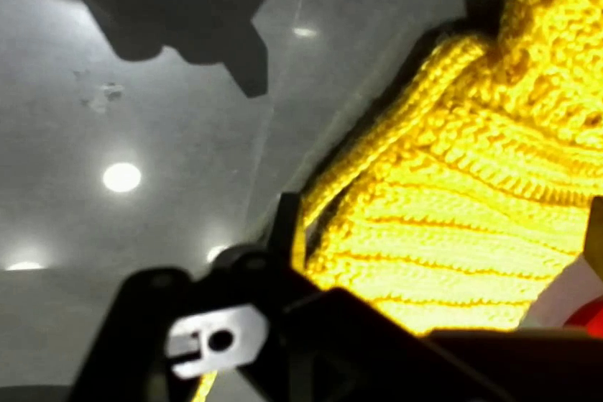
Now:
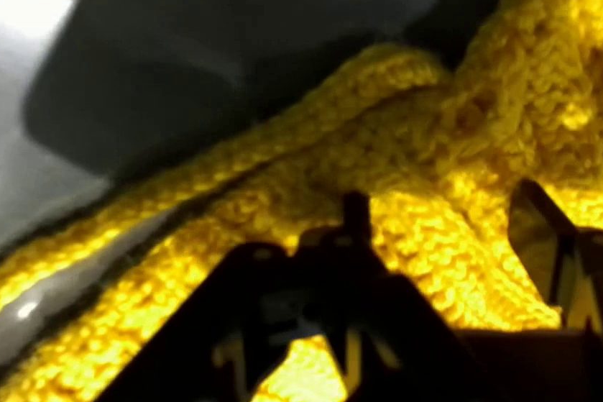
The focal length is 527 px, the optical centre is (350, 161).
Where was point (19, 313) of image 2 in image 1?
hidden
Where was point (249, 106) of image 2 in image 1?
[372, 109]
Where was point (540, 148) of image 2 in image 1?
[576, 63]
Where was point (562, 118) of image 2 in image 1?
[584, 39]
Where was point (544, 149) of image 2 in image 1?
[580, 63]
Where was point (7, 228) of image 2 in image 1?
[265, 221]
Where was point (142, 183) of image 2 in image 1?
[327, 174]
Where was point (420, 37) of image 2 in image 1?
[466, 24]
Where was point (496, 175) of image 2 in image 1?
[547, 93]
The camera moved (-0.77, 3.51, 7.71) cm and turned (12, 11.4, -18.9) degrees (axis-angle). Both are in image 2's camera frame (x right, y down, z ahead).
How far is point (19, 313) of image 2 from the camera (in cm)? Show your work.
In image 1: hidden, so can't triangulate
Estimated depth ≈ 15.2 cm
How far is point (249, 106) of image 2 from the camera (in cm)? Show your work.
In image 1: (372, 109)
Lens distortion: small
Without the rotation = (372, 109) rotated by (-12, -11.4, 18.9) degrees = (266, 211)
Shift in y = 211 − 106 = 105 px
Pixels from centre = 211 − 161 = 50 px
Depth = (focal length × move down − pixels from centre × move ahead) / shift = (527 × 3.51 − 50 × 7.71) / 105 = (1849.77 − 385.5) / 105 = 1464.27 / 105 = 13.9 cm
